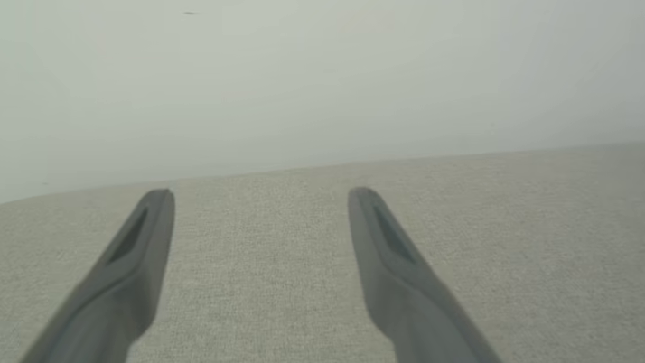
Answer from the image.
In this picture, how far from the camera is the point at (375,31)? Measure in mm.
The depth is 587 millimeters.
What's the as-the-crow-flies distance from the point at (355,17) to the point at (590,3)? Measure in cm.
Just about 30.9 centimeters.
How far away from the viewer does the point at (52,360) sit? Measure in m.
0.061 meters, roughly.
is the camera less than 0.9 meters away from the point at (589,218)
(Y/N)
Y.
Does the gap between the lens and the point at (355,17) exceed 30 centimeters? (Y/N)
Y.
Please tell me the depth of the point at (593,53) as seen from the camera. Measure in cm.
Around 63.1 centimeters.
